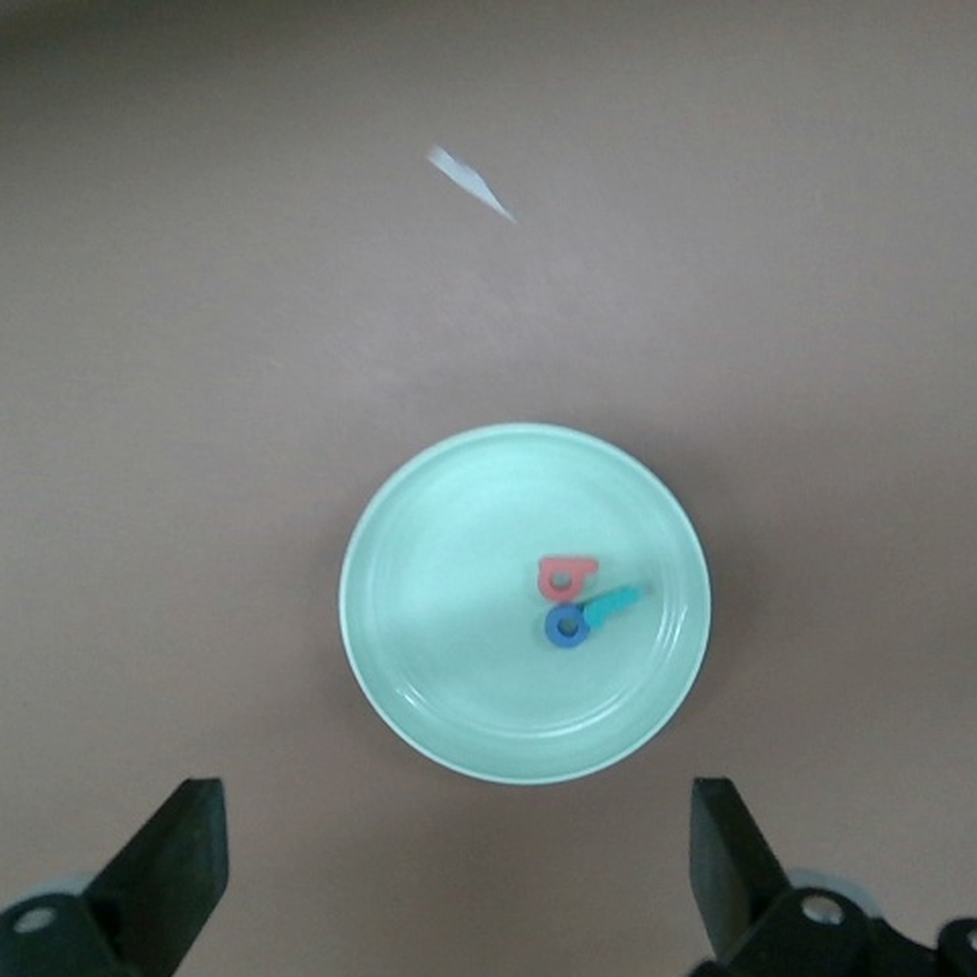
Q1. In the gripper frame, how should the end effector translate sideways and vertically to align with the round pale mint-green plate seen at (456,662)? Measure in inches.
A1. Move 0.8in left and 2.2in down.

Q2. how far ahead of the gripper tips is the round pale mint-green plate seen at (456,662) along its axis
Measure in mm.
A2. Something like 278mm.

